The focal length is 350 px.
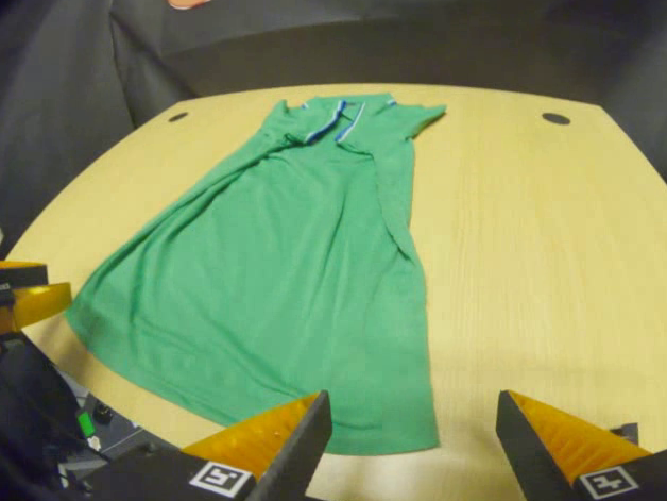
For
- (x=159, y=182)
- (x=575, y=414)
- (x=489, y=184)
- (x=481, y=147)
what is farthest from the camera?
(x=159, y=182)

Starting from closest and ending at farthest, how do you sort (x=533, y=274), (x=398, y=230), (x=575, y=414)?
(x=575, y=414) < (x=533, y=274) < (x=398, y=230)

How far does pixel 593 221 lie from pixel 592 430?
288 mm

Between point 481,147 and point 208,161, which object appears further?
point 208,161

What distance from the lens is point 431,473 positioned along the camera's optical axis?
15.8 centimetres

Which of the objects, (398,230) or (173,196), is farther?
(173,196)

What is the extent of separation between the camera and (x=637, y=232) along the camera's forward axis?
250 millimetres

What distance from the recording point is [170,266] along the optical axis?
322 millimetres

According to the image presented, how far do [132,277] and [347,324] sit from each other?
232mm

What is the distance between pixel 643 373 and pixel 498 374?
12.0 cm

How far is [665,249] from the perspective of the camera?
224 millimetres

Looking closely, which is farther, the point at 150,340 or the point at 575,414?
the point at 150,340

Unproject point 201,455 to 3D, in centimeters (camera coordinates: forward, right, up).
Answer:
(8.9, -5.1, -7.6)

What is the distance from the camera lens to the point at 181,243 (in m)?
0.35

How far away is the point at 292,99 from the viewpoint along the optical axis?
66.1 centimetres

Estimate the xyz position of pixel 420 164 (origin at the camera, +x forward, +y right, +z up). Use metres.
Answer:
(0.398, 0.103, 0.121)

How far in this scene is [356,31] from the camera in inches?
22.10

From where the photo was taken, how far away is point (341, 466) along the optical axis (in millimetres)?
173

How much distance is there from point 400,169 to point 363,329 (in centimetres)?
23.0

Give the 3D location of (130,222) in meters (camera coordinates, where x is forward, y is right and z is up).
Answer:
(0.408, -0.287, 0.042)

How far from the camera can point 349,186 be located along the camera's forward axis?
37.4 cm

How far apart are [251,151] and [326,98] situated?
0.25 meters

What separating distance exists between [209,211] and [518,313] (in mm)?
344
